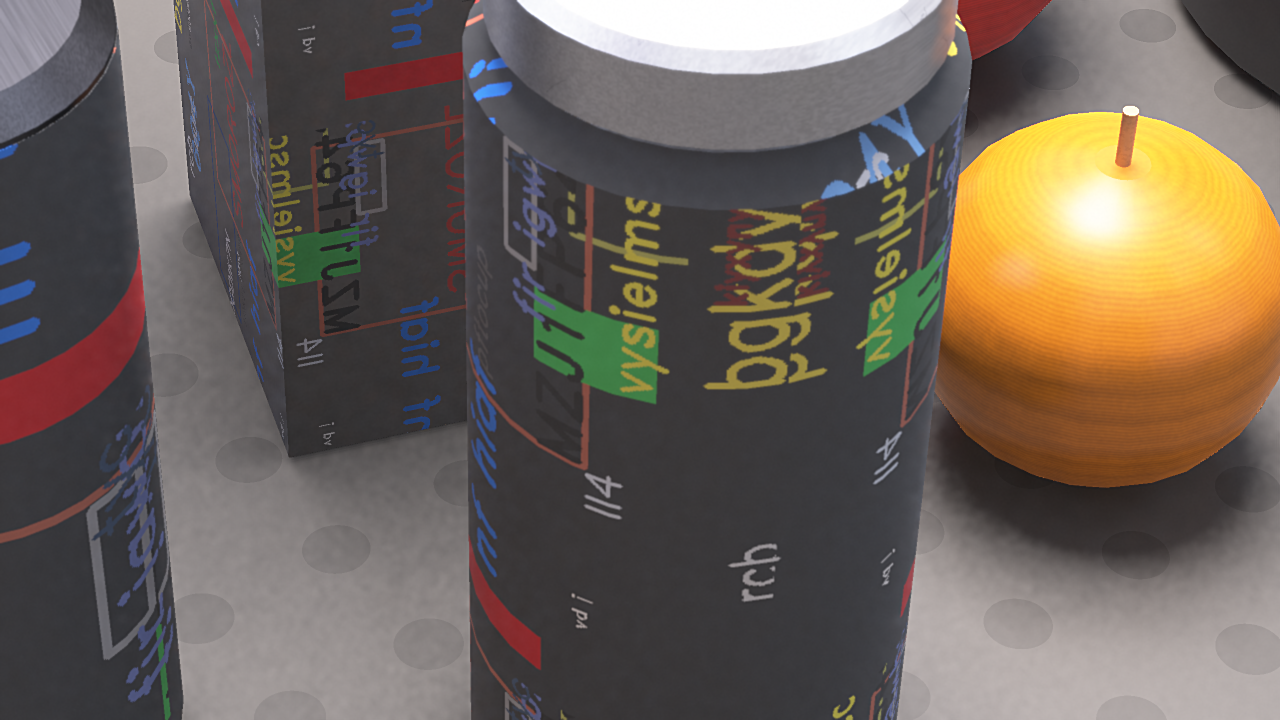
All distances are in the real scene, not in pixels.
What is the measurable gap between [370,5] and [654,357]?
107mm

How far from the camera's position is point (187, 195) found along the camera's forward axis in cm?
59.6

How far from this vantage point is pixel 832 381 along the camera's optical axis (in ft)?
1.356

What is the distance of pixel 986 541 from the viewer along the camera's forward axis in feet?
1.759

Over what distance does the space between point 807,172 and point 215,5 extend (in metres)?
0.162

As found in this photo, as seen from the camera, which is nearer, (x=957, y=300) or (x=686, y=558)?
(x=686, y=558)

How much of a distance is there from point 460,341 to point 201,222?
7.0cm

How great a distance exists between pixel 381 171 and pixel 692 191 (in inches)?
5.15

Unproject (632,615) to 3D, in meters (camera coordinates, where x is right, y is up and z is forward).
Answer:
(-0.001, -0.034, 0.438)

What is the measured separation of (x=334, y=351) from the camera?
53.3 cm

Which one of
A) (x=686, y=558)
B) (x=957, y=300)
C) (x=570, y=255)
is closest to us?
(x=570, y=255)

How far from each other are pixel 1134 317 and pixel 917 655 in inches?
2.45

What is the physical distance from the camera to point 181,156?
1.983 ft

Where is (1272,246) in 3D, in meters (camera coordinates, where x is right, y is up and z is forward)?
(0.099, 0.018, 0.521)

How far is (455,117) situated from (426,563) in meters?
0.072

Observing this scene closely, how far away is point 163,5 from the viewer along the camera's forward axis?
0.639m

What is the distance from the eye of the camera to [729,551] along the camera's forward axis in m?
0.428

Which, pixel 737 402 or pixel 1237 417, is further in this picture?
pixel 1237 417

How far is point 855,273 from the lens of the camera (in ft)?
1.322

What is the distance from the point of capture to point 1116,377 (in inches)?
20.07

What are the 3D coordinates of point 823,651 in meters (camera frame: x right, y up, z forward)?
(0.025, -0.039, 0.448)

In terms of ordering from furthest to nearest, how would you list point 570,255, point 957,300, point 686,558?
point 957,300, point 686,558, point 570,255
